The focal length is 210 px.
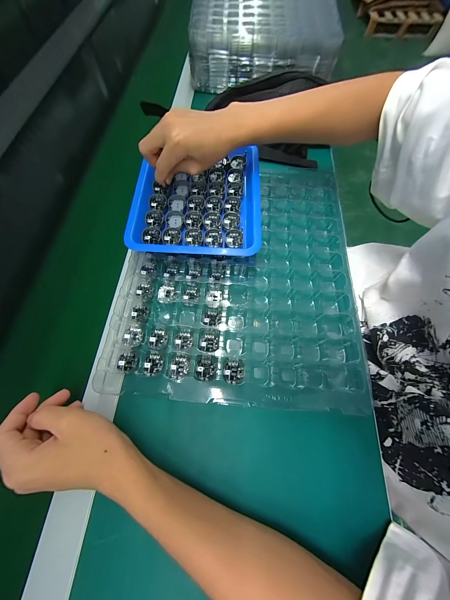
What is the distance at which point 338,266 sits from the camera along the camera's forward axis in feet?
0.976

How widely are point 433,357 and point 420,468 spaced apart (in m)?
0.124

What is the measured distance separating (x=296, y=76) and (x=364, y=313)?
426 millimetres

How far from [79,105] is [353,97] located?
1.649m

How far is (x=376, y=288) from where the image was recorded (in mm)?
342

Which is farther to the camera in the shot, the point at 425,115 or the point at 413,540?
the point at 425,115

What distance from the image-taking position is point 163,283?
0.947ft

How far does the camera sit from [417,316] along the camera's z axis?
278mm

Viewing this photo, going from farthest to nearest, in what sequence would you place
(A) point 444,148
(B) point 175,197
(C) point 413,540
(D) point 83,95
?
(D) point 83,95 > (B) point 175,197 > (A) point 444,148 > (C) point 413,540

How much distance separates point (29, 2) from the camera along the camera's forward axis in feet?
2.665

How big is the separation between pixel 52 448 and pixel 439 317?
39.8cm

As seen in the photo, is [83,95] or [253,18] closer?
[253,18]

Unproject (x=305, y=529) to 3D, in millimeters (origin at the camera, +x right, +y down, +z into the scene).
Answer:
(78, 222, 201)

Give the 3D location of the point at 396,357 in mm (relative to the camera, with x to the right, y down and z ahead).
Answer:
(228, 76, 276)

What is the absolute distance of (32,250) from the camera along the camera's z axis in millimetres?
886

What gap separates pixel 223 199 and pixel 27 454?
345 mm

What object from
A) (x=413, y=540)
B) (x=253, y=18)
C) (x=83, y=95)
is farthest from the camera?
(x=83, y=95)

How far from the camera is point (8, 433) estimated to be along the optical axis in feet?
0.581

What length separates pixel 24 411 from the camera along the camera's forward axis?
0.646 ft

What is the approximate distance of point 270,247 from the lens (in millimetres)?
317

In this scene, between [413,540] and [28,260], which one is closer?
[413,540]

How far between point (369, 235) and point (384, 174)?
1224 mm

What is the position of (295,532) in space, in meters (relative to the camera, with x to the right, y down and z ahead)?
(0.067, 0.222, 0.198)
